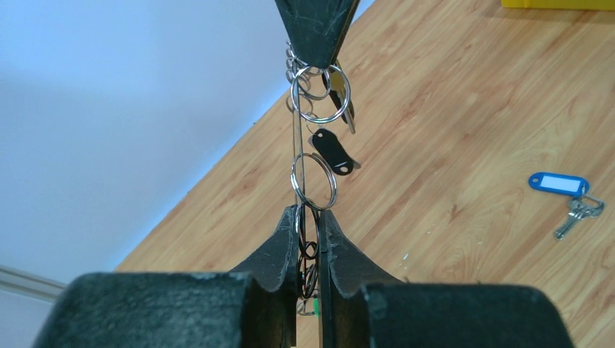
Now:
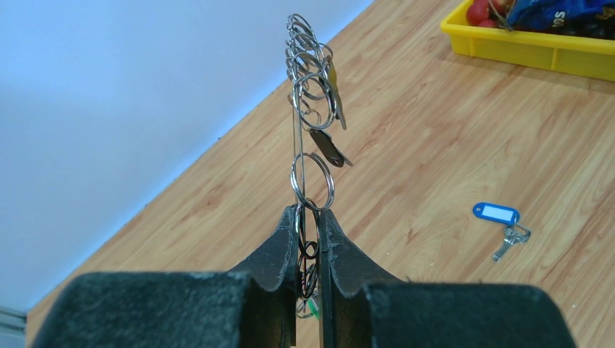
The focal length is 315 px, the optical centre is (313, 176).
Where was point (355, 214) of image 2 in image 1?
[392, 191]
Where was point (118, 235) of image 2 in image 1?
[164, 220]
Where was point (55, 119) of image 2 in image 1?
[101, 112]
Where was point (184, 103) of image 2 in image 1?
[218, 89]
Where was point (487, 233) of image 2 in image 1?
[547, 206]
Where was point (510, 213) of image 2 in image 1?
[577, 183]
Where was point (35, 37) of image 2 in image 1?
[78, 34]
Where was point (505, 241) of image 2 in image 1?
[570, 216]
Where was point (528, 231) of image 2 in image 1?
[601, 203]
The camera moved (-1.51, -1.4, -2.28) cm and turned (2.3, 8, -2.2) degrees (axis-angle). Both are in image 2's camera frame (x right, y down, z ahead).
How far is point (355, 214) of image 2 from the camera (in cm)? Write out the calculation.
Match in image 1: (392, 191)
Lens distortion: small
Without the rotation = (392, 191) rotated by (-2.3, -8, 2.2) degrees = (346, 205)
Disparity in x = 346 - 355 = -9 px, too small to triangulate
Depth by eye: about 44.8 cm
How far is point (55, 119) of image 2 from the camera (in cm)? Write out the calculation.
Match in image 1: (101, 112)
Lens distortion: small
Without the rotation = (101, 112) rotated by (-2.3, -8, 2.2) degrees = (35, 109)
Disparity in x = 35 - 55 = -20 px
Pixels from centre = 35 - 313 = -278 px
Depth = (focal length * move right - pixels from centre * move ahead) / disparity = (315 * (-1.51) - (-278) * (-2.28)) / (-20) = (-475.65 - 633.84) / (-20) = -1109.49 / (-20) = 55.5 cm
